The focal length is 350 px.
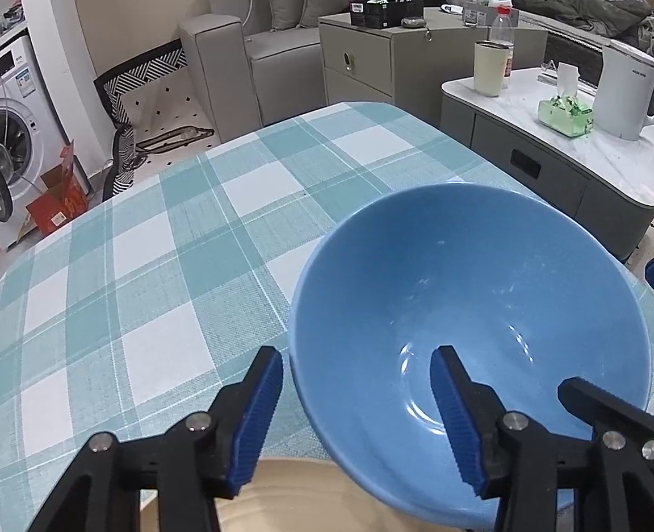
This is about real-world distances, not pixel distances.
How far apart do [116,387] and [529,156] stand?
782mm

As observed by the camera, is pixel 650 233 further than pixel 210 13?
No

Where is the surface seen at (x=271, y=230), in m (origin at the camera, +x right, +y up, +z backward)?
(-0.055, 0.034, -0.337)

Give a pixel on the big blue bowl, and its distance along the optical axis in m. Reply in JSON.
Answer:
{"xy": [472, 339], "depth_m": 0.192}

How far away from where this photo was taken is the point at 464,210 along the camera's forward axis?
18.6cm

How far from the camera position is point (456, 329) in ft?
0.643

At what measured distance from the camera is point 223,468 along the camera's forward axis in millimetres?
66

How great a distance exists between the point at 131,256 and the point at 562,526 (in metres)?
0.449

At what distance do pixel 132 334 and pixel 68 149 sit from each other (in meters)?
1.283

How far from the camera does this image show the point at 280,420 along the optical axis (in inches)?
8.46

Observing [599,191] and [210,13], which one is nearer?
[599,191]

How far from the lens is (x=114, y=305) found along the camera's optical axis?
0.297 m

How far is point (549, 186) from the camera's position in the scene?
0.604 metres

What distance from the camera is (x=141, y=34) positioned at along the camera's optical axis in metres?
1.392

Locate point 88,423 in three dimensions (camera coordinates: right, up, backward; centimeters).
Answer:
(-20.1, -12.9, -21.8)

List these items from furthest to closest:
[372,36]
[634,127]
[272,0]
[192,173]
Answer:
[272,0] → [372,36] → [634,127] → [192,173]

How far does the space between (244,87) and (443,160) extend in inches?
43.74

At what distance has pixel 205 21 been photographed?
117.6cm
